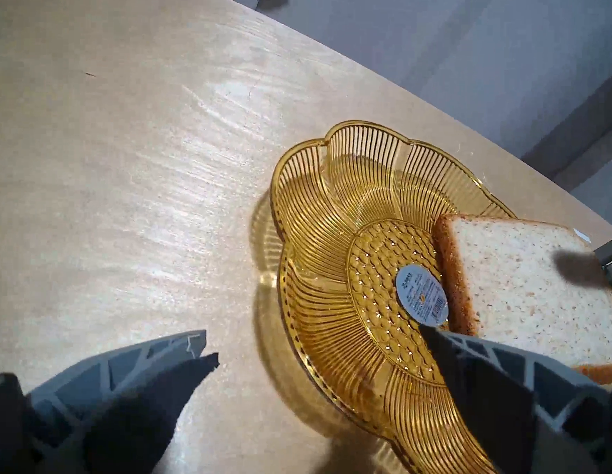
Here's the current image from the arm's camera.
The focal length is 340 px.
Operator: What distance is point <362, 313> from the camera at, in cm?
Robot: 17.2 centimeters
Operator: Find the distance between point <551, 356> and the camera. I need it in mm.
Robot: 169 millimeters
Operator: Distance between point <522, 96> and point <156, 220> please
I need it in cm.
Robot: 180.7 centimeters
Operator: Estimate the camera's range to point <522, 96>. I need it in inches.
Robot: 56.9 inches
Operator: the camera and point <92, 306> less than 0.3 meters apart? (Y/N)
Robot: Y
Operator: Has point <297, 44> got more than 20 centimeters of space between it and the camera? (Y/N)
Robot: Y
